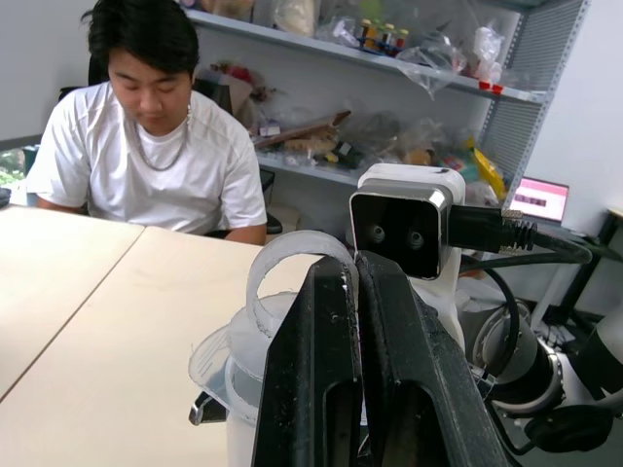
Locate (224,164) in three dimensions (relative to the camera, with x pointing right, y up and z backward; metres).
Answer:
(-0.214, 0.176, -0.949)

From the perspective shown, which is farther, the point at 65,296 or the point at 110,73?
the point at 110,73

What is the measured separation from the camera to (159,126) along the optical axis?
847mm

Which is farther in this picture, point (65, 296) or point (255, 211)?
point (255, 211)

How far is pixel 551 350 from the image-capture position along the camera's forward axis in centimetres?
29.3

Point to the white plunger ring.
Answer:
[293,250]

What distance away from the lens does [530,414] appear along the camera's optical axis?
0.961 feet

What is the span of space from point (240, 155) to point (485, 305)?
81.2 centimetres

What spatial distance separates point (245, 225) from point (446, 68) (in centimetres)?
95.1

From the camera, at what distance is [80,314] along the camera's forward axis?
41.5cm

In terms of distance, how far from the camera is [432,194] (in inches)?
6.03

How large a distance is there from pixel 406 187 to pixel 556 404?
24.4cm

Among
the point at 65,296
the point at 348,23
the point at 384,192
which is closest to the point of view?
the point at 384,192

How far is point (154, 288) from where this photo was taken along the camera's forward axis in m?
0.495

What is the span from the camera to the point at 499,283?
0.829ft

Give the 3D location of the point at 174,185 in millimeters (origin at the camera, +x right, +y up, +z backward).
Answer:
(-331, 124, -931)

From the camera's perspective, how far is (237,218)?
1014 mm

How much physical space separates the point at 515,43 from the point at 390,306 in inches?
75.75
